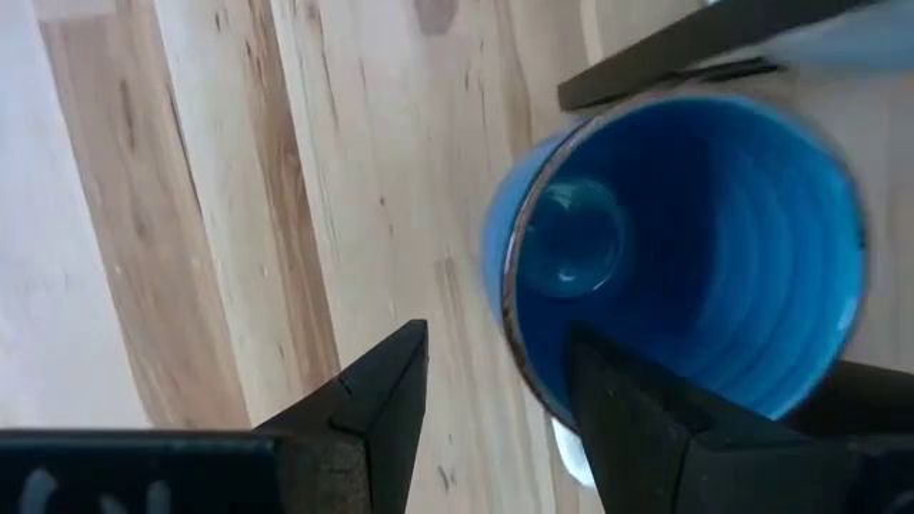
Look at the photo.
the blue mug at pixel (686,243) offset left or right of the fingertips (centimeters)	right: 6.8
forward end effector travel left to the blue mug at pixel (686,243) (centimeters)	5.6
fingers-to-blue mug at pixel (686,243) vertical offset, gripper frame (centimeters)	up: 0.7
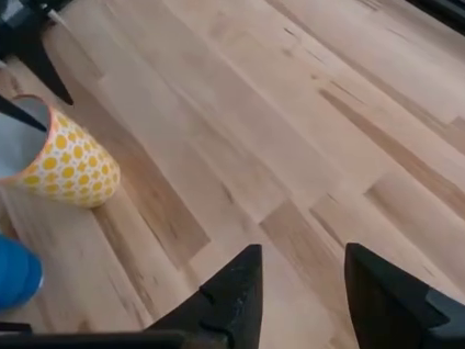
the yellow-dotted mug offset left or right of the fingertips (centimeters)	left: 19.9
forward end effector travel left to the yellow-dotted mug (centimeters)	19.5
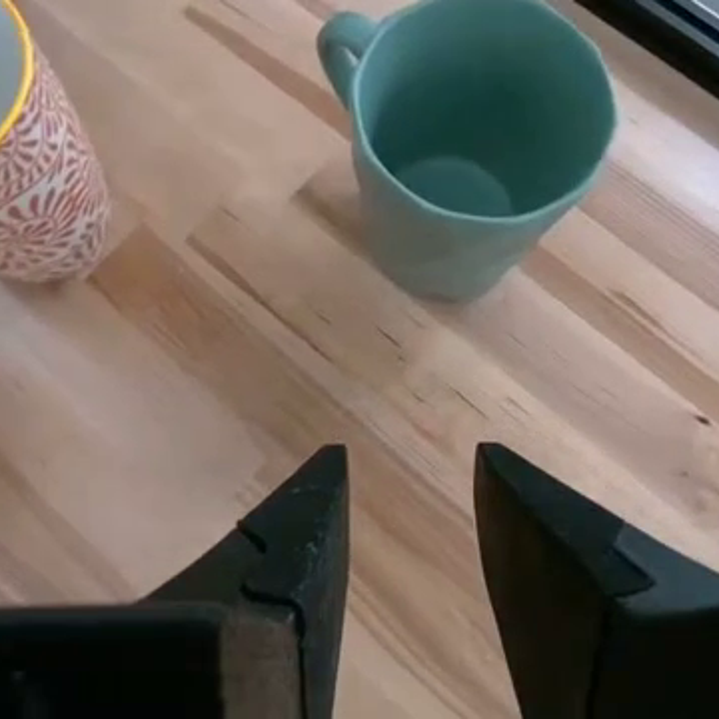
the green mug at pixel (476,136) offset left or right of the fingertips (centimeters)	right: 4.1
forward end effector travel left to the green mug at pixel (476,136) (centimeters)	20.6
